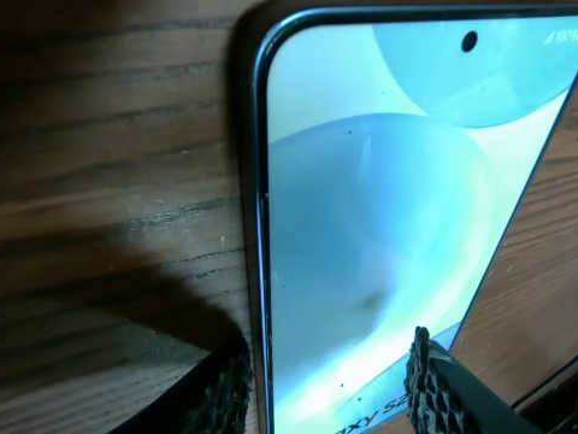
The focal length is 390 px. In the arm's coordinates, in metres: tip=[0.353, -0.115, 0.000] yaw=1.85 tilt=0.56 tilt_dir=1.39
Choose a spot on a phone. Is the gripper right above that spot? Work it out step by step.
Phone: at (401, 98)
Where the gripper would land: (319, 338)
Error right in the image ≈ 0.015 m
Error up in the image ≈ 0.061 m
Image right, in the arm's axes = (cos(yaw), sin(yaw)) = (cos(1.85), sin(1.85)) = (-0.276, 0.961)
Image up, in the arm's axes = (-sin(yaw), cos(yaw)) = (-0.961, -0.276)
Move = error right × image right + error up × image up = 0.015 × (-0.276, 0.961) + 0.061 × (-0.961, -0.276) = (-0.063, -0.002) m
Goal = tip + move = (0.353, -0.115) + (-0.063, -0.002) = (0.290, -0.117) m
Distance to move = √((-0.063)² + (-0.002)²) = 0.063 m
Lined up (within 0.02 m)? 0.063 ≥ 0.02, so no
